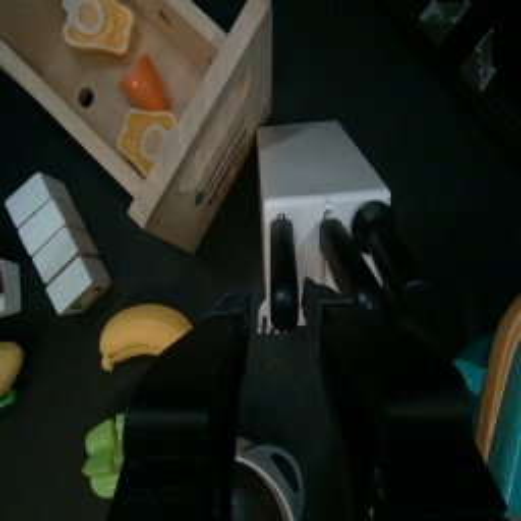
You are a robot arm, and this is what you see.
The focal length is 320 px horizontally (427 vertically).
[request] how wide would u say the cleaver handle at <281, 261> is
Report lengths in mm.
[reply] 11
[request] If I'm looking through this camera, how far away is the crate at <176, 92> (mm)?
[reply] 306
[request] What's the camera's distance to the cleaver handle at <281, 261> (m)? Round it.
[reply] 0.14
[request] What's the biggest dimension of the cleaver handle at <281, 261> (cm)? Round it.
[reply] 5
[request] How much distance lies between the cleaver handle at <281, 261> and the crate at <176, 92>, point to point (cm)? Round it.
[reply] 22
